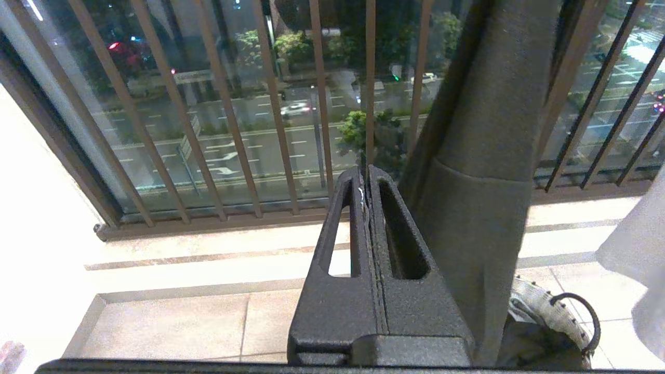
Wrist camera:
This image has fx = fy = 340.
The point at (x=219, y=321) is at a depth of 1.20 metres.
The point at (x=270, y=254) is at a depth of 1.11 metres.
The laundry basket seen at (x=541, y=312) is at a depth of 0.89 metres.
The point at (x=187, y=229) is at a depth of 1.12 metres.
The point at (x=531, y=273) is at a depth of 1.26 metres.
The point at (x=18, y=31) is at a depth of 0.78 metres.
